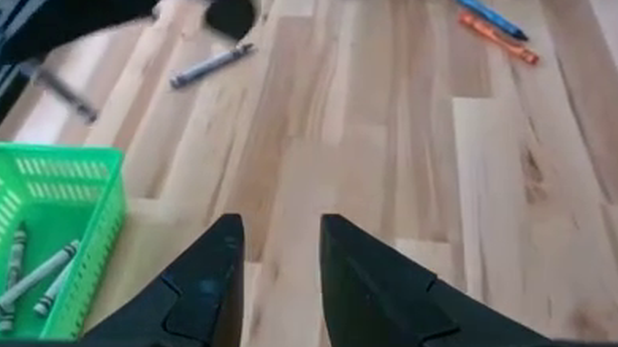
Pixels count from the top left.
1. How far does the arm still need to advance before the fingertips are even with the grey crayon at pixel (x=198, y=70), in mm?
392
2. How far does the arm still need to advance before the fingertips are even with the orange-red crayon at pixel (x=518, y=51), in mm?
357
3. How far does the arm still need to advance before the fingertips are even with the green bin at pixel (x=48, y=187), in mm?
269
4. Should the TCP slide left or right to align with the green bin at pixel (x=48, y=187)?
left
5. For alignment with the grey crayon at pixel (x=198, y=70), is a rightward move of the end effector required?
no
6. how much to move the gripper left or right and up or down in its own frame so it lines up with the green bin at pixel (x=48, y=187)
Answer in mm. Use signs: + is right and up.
-160, -107
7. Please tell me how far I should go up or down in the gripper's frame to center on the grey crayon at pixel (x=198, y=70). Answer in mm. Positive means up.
-39
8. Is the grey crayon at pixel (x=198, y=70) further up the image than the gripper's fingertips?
yes
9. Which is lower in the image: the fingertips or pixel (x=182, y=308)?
pixel (x=182, y=308)
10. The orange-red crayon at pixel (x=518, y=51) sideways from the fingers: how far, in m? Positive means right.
0.235
